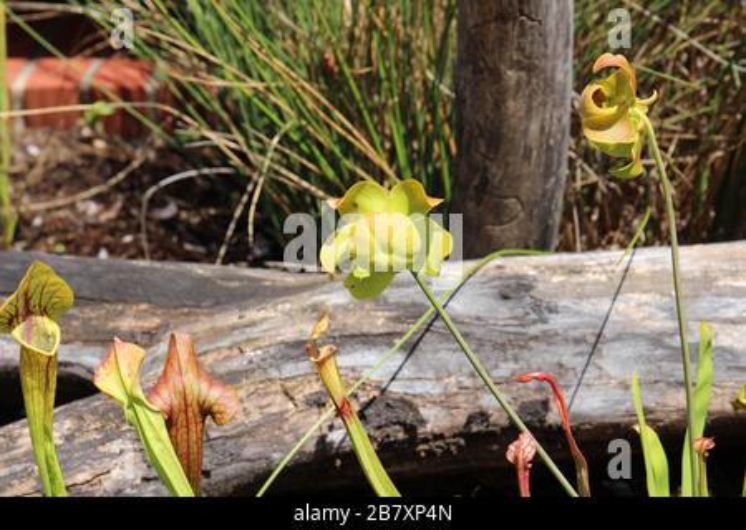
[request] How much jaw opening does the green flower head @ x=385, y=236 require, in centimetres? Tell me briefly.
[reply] The width across the green flower head @ x=385, y=236 works out to 6 centimetres.
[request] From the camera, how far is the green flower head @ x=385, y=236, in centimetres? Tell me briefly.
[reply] The distance from the camera to the green flower head @ x=385, y=236 is 84 centimetres.
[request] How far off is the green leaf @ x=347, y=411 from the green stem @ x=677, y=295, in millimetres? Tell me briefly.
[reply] The green stem @ x=677, y=295 and the green leaf @ x=347, y=411 are 189 millimetres apart.
